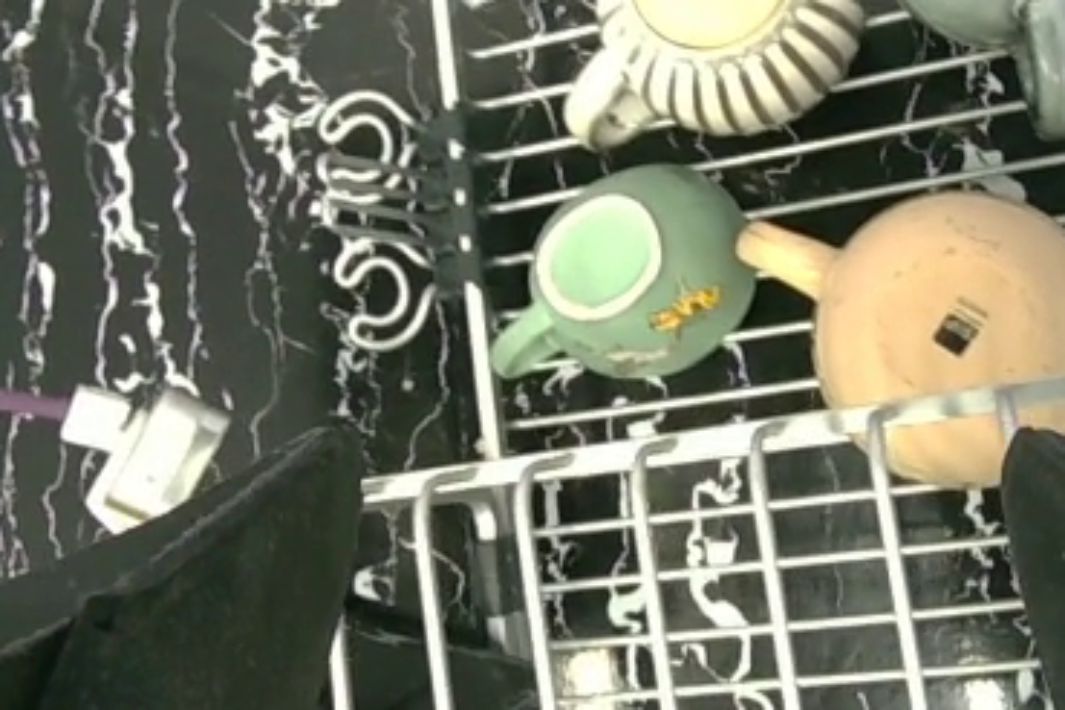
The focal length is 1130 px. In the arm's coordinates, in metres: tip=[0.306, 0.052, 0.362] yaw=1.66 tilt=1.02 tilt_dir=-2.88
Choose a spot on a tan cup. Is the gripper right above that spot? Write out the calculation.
Tan cup: pixel (959, 292)
Where the gripper would land: (907, 448)
Gap right in the picture ~ 0.028 m
Gap up in the picture ~ 0.049 m
Picture right, in the arm's axes = (cos(yaw), sin(yaw)) = (cos(1.66), sin(1.66)) = (-0.089, 0.996)
Picture up, in the arm's axes = (-sin(yaw), cos(yaw)) = (-0.996, -0.089)
Move = gap right * picture right + gap up * picture up = 0.028 * (-0.089, 0.996) + 0.049 * (-0.996, -0.089) = (-0.051, 0.024) m
Target = tip + move = (0.306, 0.052) + (-0.051, 0.024) = (0.255, 0.076) m
Length of the move = sqrt((-0.051)**2 + 0.024**2) = 0.056 m
Lined up (within 0.02 m)? 0.056 >= 0.02, so no
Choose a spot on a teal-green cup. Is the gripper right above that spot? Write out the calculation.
Teal-green cup: pixel (639, 281)
Where the gripper would land: (907, 448)
Gap right in the picture ~ -0.086 m
Gap up in the picture ~ 0.061 m
Picture right, in the arm's axes = (cos(yaw), sin(yaw)) = (cos(1.66), sin(1.66)) = (-0.089, 0.996)
Picture up, in the arm's axes = (-sin(yaw), cos(yaw)) = (-0.996, -0.089)
Move = gap right * picture right + gap up * picture up = -0.086 * (-0.089, 0.996) + 0.061 * (-0.996, -0.089) = (-0.053, -0.091) m
Target = tip + move = (0.306, 0.052) + (-0.053, -0.091) = (0.253, -0.039) m
Length of the move = sqrt((-0.053)**2 + (-0.091)**2) = 0.105 m
Lined up (within 0.02 m)? 0.105 >= 0.02, so no
